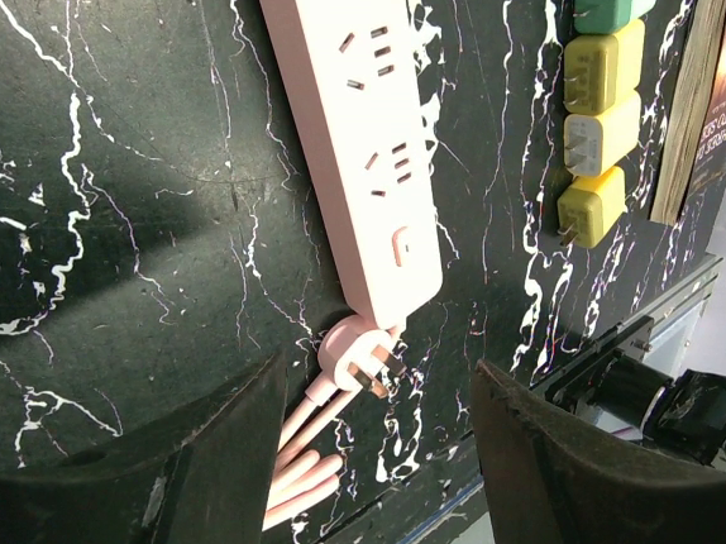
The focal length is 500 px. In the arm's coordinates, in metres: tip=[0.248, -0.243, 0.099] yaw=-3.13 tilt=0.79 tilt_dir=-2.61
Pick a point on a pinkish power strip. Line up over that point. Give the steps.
Pinkish power strip: pixel (344, 51)
Where the gripper would land: (245, 272)
Error right in the image ≈ 0.033 m
Error up in the image ≈ 0.082 m
Image right, in the arm's axes = (cos(yaw), sin(yaw)) = (cos(-3.13), sin(-3.13)) = (-1.000, -0.012)
Image up, in the arm's axes = (-sin(yaw), cos(yaw)) = (0.012, -1.000)
Move = error right × image right + error up × image up = 0.033 × (-1.000, -0.012) + 0.082 × (0.012, -1.000) = (-0.032, -0.082) m
New position = tip + move = (0.248, -0.243) + (-0.032, -0.082) = (0.216, -0.325) m
Length of the move = √((-0.032)² + (-0.082)²) = 0.088 m
Already lined up (within 0.02 m)? 0.088 ≥ 0.02, so no
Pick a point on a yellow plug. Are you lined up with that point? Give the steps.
Yellow plug: pixel (591, 205)
Where the gripper would land: (245, 272)
Error right in the image ≈ 0.230 m
Error up in the image ≈ -0.015 m (measured in the arm's xy plane; from this camera angle, the point appears above the landing spot)
Image right, in the arm's axes = (cos(yaw), sin(yaw)) = (cos(-3.13), sin(-3.13)) = (-1.000, -0.012)
Image up, in the arm's axes = (-sin(yaw), cos(yaw)) = (0.012, -1.000)
Move = error right × image right + error up × image up = 0.230 × (-1.000, -0.012) + (-0.015) × (0.012, -1.000) = (-0.230, 0.012) m
New position = tip + move = (0.248, -0.243) + (-0.230, 0.012) = (0.018, -0.231) m
Length of the move = √((-0.230)² + 0.012²) = 0.230 m
Lined up (within 0.02 m)? 0.230 ≥ 0.02, so no
